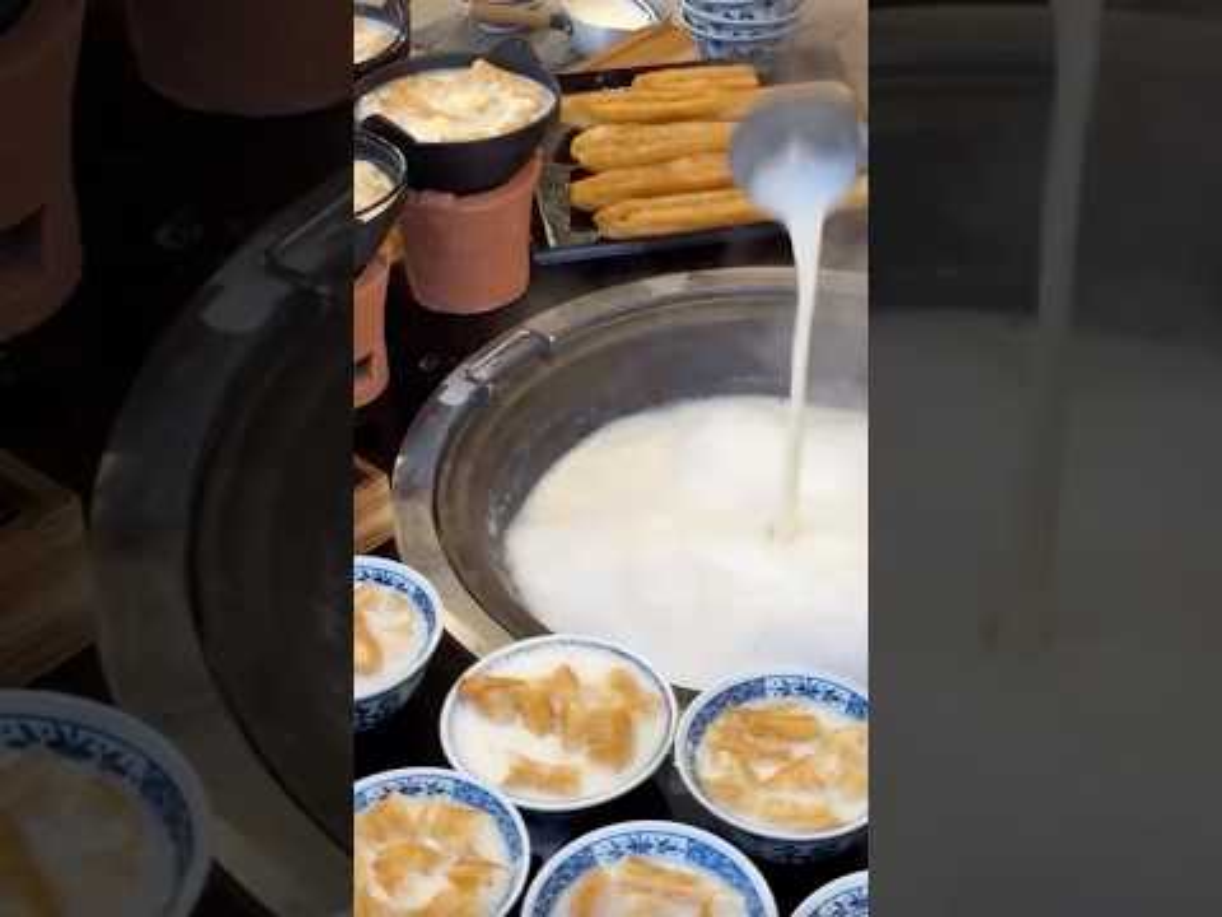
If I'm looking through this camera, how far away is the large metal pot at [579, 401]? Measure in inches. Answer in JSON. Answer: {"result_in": 70.6}
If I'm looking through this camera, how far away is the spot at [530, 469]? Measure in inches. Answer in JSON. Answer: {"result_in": 69.5}
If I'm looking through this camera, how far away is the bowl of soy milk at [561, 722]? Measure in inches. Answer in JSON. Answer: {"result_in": 57.8}
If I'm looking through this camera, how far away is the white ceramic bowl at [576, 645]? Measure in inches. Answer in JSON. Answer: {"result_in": 59.5}
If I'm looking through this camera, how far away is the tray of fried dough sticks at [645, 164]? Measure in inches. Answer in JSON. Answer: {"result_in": 75.1}
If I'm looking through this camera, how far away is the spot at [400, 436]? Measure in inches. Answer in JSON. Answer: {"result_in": 65.3}
